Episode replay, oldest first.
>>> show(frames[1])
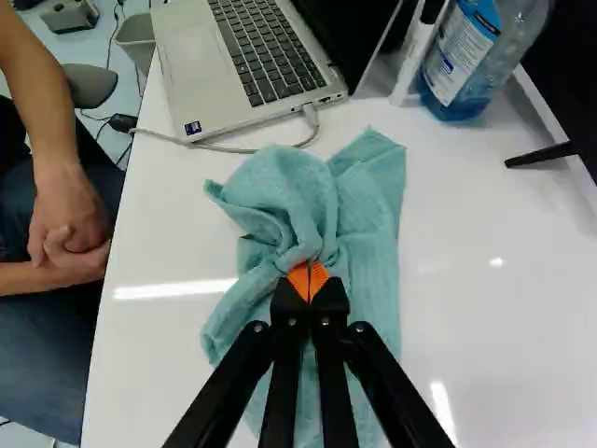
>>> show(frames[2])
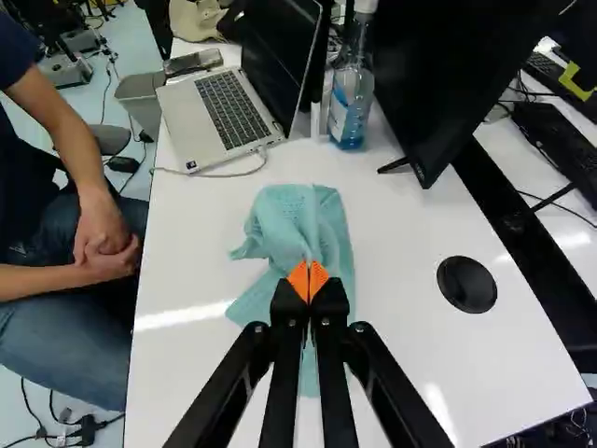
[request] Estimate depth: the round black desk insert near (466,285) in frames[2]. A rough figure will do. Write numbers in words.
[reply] Three hundred forty-five millimetres.
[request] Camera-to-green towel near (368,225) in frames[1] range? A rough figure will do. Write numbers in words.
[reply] Two hundred three millimetres.
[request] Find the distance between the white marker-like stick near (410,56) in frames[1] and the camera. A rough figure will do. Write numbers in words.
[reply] Two hundred thirty-nine millimetres.
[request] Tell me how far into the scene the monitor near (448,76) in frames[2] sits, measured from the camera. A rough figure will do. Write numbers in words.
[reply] Two hundred eighty-eight millimetres.
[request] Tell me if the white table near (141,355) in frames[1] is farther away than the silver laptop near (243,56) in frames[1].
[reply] No.
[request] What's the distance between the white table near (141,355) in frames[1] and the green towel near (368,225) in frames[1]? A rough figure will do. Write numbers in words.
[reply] Two hundred twenty-eight millimetres.
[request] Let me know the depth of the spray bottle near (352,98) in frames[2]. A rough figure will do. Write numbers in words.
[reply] Three hundred eighty-two millimetres.
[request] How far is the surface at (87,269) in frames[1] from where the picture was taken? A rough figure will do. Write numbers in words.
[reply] Three hundred sixty-four millimetres.
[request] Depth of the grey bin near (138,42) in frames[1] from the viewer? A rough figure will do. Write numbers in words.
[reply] Nine hundred ninety-seven millimetres.
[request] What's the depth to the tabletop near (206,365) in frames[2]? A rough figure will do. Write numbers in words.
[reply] Two hundred ninety-eight millimetres.
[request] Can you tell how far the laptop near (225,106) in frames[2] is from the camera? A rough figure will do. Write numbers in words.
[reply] Five hundred twenty-one millimetres.
